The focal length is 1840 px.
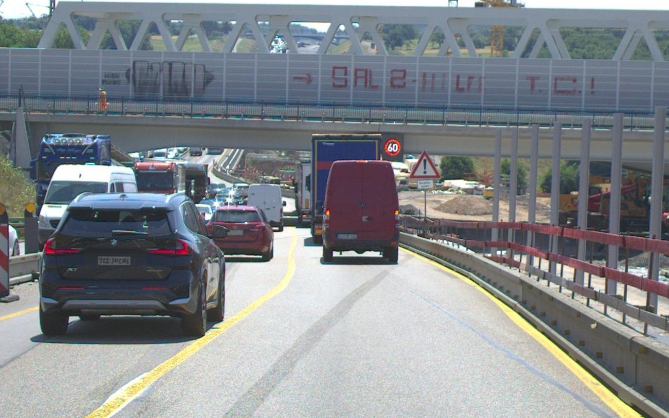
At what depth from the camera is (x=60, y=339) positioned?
1974cm

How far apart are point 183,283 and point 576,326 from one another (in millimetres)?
4335

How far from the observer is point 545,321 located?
23560 millimetres

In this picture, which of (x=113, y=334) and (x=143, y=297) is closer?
(x=143, y=297)

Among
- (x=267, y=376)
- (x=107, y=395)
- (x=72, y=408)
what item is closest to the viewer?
(x=72, y=408)

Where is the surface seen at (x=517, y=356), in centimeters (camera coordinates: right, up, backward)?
(181, -145, -1820)

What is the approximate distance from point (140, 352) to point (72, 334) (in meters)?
2.26

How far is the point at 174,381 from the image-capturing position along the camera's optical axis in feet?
50.2

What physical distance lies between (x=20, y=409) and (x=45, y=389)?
146cm

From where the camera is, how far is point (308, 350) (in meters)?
18.7

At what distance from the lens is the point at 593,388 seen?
1527 centimetres

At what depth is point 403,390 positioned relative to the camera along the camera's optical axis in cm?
1481

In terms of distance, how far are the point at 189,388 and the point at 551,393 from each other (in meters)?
2.91

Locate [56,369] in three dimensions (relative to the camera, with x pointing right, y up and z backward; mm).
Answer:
(-2456, -1410, -16215)

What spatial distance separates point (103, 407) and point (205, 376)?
8.31ft

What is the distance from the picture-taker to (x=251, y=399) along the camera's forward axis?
14065mm

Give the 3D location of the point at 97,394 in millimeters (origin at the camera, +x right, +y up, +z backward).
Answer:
(-1828, -1426, -14194)

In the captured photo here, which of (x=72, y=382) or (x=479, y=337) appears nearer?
(x=72, y=382)

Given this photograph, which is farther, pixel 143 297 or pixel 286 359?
pixel 143 297

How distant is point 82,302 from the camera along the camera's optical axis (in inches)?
759

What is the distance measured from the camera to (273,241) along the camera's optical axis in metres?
46.9

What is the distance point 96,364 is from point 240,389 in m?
2.50

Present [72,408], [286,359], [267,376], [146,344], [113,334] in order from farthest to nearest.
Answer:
[113,334] → [146,344] → [286,359] → [267,376] → [72,408]
